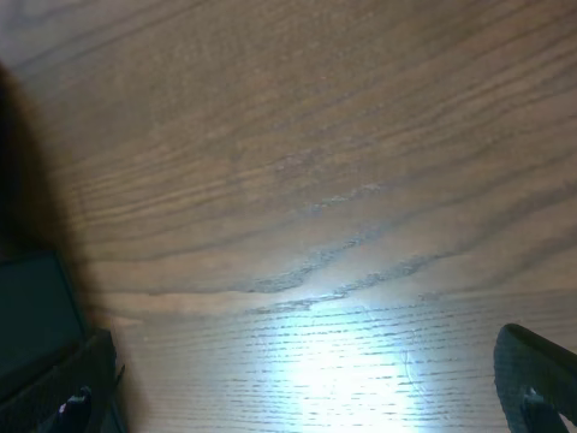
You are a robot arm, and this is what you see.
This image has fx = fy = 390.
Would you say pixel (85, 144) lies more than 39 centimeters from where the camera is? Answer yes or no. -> no
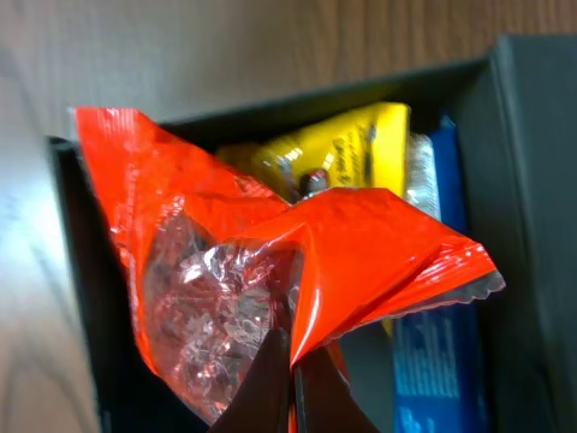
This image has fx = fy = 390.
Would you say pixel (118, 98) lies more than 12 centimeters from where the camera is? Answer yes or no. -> yes
